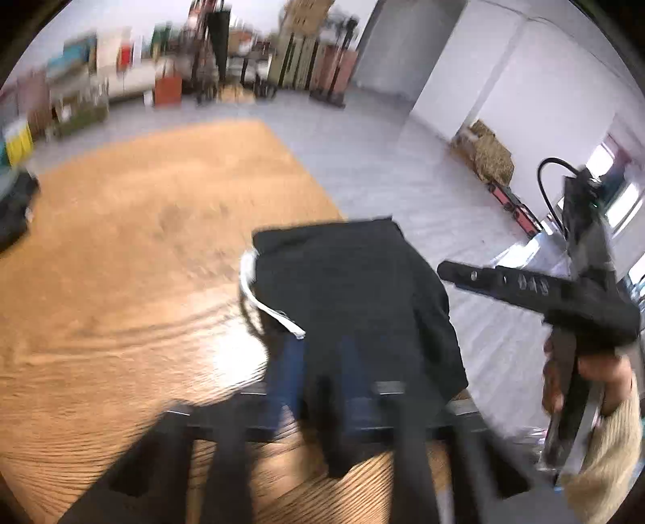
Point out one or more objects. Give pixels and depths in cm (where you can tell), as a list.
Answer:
- folded black garment [351, 290]
- white strip [262, 306]
- wooden table [133, 258]: 25.0 cm

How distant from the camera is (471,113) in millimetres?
2286

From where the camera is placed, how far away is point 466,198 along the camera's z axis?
177.0 centimetres

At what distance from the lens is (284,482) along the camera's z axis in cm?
16.5

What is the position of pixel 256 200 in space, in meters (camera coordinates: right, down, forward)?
(-0.098, -0.113, 0.361)

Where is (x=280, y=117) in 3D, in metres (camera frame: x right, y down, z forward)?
(-0.299, -1.158, 1.561)

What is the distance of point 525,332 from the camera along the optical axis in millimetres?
1117

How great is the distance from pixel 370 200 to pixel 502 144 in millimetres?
2524

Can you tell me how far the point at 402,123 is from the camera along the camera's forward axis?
2.398 meters

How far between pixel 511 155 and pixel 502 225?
1.280 meters

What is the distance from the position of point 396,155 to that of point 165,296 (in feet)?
6.347

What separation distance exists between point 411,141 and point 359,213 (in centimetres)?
158.6

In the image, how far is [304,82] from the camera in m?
2.064

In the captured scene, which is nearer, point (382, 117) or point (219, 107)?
point (219, 107)

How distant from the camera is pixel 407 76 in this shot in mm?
2756

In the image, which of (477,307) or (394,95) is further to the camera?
(394,95)

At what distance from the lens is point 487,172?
2360 mm

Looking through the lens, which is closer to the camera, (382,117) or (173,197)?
(173,197)
